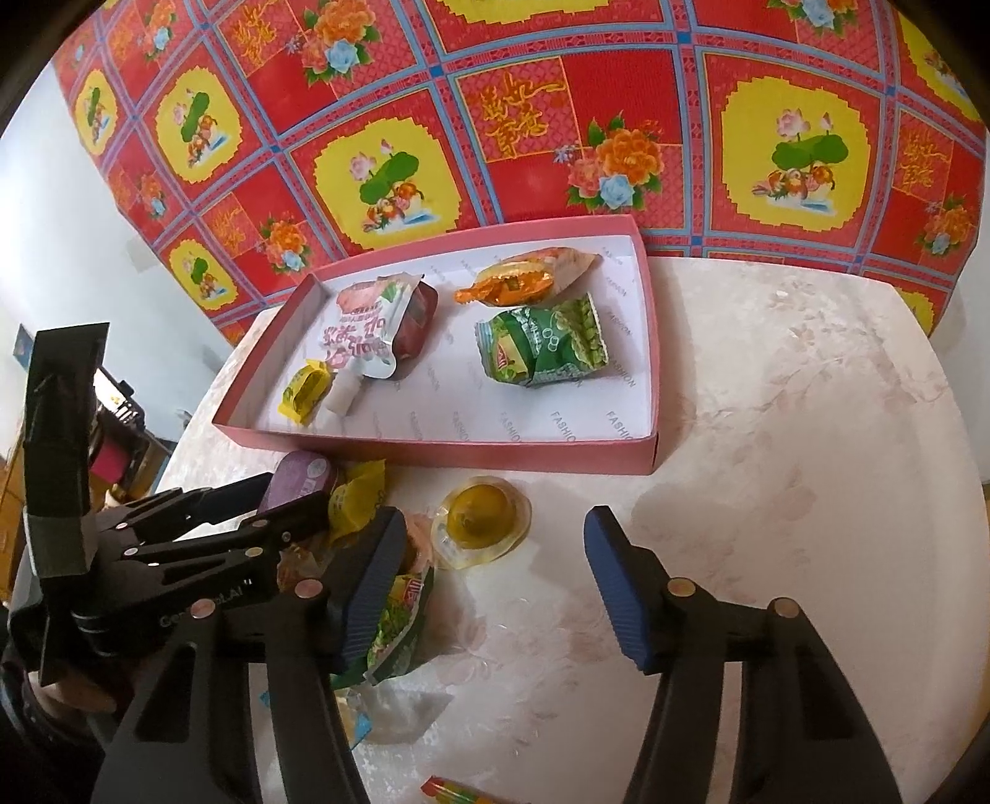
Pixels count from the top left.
Question: Estimate the green packet at 527,344's real width, not how big it looks in the image. Report lengths in metres.
Answer: 0.037 m

Question: I'm wondering how far the green packet at 527,344 is from the pink tray at 596,425. Report lengths in metres.
Answer: 0.050 m

Question: How long is the green packet at 527,344, measured along its longest visible side in metres?
Answer: 0.060 m

Question: Let me know the depth of the yellow wrapper at 356,501. Report lengths in metres.
Answer: 0.165 m

